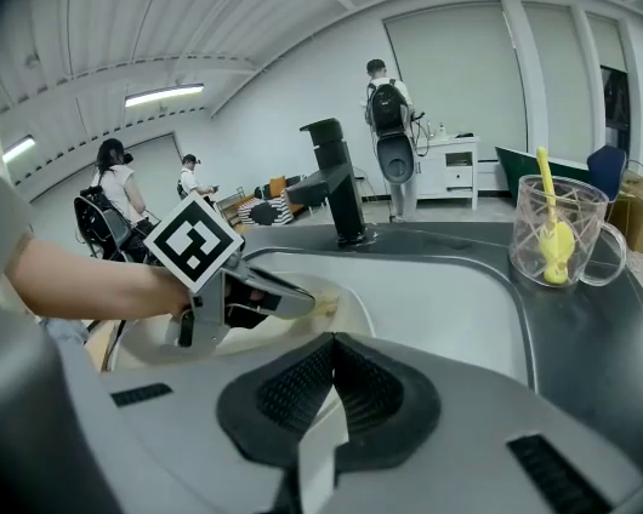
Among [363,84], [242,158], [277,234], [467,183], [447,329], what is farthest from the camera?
[242,158]

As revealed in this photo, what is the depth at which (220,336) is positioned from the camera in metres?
0.182

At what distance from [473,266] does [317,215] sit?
281.2 cm

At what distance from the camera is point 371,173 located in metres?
2.513

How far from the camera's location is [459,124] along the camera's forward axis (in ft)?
5.271

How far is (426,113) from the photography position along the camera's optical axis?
69.06 inches

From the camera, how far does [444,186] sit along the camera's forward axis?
1.748 meters

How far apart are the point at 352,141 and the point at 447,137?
1321mm

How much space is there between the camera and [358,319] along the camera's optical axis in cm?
22.0

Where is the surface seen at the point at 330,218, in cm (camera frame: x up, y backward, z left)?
(54.9, -258.4, -12.7)

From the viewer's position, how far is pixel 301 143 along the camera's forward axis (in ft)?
9.251

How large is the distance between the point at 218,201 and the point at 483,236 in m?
4.826

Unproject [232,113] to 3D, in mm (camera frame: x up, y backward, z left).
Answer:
(3091, -3157, 2013)

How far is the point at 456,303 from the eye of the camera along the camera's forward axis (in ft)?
0.569

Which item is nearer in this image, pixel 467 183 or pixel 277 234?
pixel 277 234

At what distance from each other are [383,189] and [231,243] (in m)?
2.783

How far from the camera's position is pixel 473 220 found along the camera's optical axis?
4.928 feet

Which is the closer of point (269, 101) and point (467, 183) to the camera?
point (467, 183)

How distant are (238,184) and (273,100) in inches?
86.68

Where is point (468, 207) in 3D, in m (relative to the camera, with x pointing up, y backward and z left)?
(0.559, -1.705, -1.710)

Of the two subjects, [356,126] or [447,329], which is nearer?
[447,329]

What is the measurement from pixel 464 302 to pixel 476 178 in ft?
7.198

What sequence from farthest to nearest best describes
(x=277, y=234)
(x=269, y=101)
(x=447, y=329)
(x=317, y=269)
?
(x=269, y=101)
(x=277, y=234)
(x=317, y=269)
(x=447, y=329)
